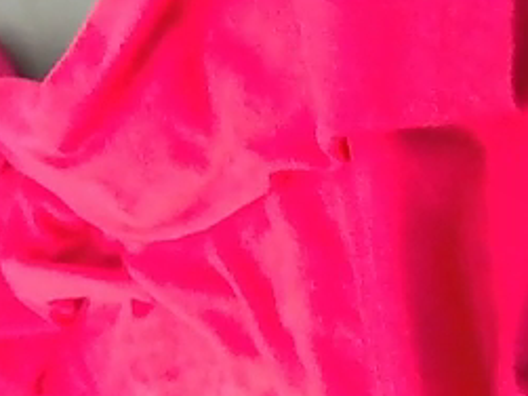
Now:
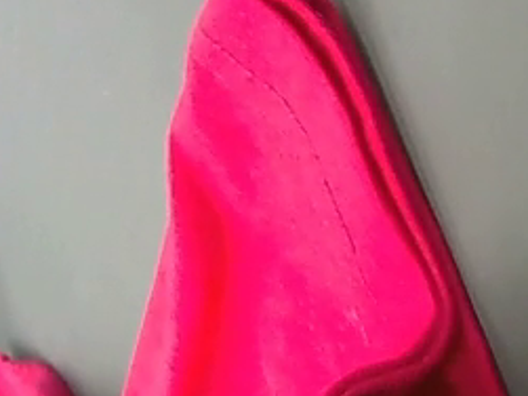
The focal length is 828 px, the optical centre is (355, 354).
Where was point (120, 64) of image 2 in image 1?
out of view
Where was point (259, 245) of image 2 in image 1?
out of view
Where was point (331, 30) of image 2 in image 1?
out of view
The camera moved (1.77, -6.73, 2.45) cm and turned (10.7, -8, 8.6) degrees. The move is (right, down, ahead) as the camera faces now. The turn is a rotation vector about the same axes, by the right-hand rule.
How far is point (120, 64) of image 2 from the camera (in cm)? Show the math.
Same point in image 1: out of view, so can't triangulate
Depth ≈ 25.3 cm
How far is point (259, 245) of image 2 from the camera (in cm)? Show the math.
Same point in image 1: out of view, so can't triangulate
Depth ≈ 17.8 cm
